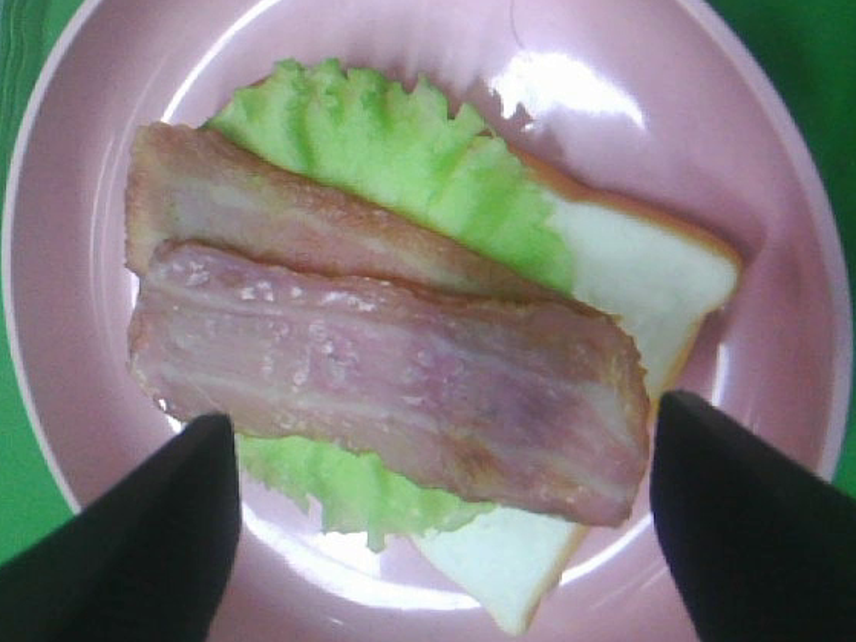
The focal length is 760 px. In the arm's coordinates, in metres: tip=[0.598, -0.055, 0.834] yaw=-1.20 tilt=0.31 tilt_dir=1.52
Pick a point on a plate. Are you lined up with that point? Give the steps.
Plate: at (555, 26)
Spot straight below the gripper: (512, 392)
Offset right in the picture ≈ 0.001 m
Offset up in the picture ≈ 0.076 m
Picture right, in the arm's axes = (cos(yaw), sin(yaw)) = (cos(-1.20), sin(-1.20)) = (0.362, -0.932)
Picture up, in the arm's axes = (-sin(yaw), cos(yaw)) = (0.932, 0.362)
Move = offset right · picture right + offset up · picture up = 0.001 · (0.362, -0.932) + 0.076 · (0.932, 0.362) = (0.071, 0.027) m
Target = tip + move = (0.598, -0.055) + (0.071, 0.027) = (0.669, -0.028) m
Distance to move = √(0.071² + 0.027²) = 0.076 m
Lined up (within 0.02 m)? 0.076 ≥ 0.02, so no
